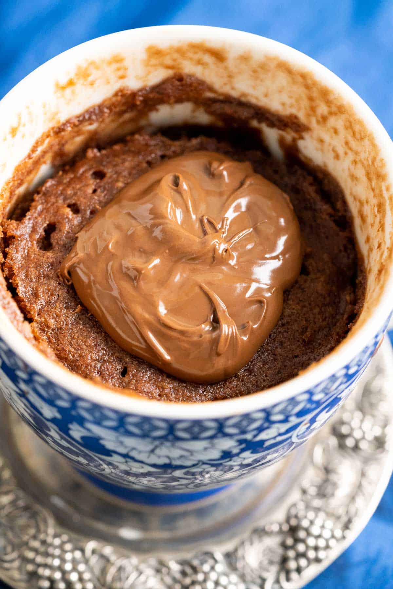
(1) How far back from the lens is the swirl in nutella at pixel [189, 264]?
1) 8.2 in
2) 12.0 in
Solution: 1)
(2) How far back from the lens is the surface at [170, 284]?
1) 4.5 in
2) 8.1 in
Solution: 2)
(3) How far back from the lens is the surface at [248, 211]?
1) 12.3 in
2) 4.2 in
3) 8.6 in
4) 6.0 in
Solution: 3)
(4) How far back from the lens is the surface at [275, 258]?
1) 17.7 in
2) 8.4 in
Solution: 2)
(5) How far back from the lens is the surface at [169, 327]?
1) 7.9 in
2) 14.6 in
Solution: 1)
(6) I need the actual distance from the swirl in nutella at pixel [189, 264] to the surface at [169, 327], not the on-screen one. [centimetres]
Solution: 1.5 cm.
